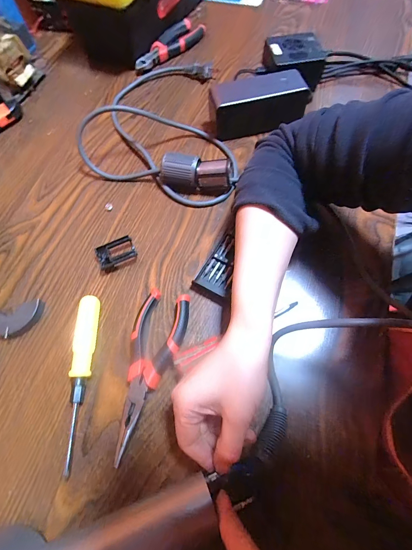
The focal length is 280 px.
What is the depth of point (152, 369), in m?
0.264
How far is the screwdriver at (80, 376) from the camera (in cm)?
27.0
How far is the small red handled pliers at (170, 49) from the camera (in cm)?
48.9
